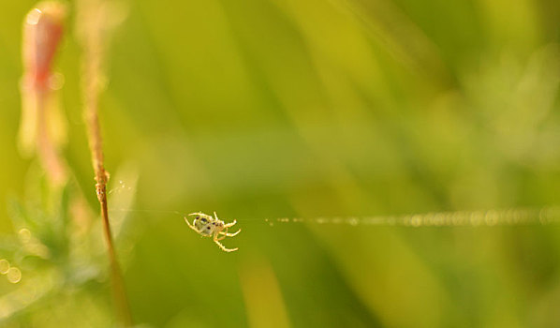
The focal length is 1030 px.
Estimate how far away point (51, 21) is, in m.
0.17
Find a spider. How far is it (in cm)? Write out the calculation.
Position in the image: (212, 228)
Edges: (184, 216), (238, 248)
Apparent span = √((238 - 184)² + (248 - 216)²) = 63 px
Real span ≈ 1.0 cm
Distance from the camera = focal length × real span / apparent span = 1030 × 1.0 / 63 = 16.3 cm
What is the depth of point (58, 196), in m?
0.18
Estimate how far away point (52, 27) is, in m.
0.18
